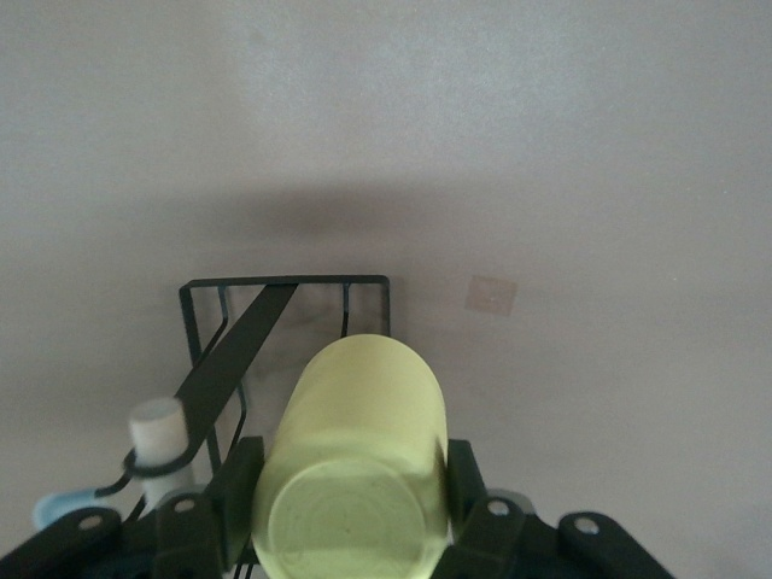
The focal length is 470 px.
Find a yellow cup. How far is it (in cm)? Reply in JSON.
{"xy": [355, 458], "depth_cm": 12.7}
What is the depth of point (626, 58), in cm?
25.4
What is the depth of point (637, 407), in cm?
32.1
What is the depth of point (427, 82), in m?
0.259
